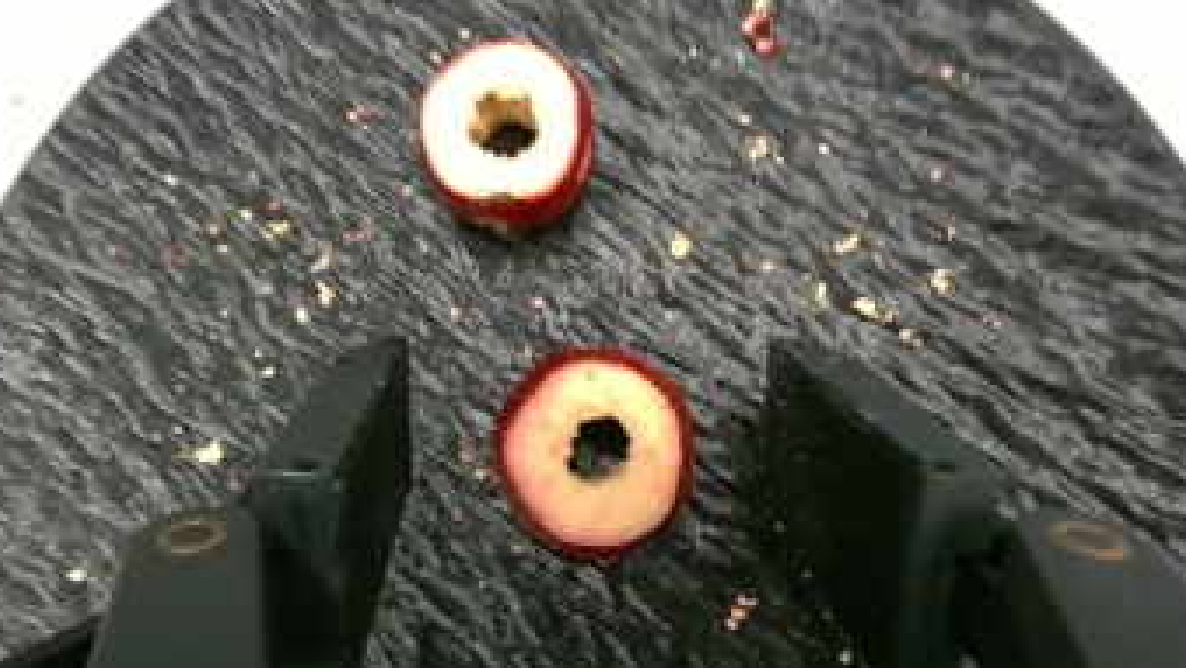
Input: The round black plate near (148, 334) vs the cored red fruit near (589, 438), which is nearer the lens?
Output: The cored red fruit sits closer.
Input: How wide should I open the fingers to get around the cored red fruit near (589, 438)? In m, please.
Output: Close to 0.028 meters.
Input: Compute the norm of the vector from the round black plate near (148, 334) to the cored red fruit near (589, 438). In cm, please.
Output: Best guess: 8.4 centimeters.
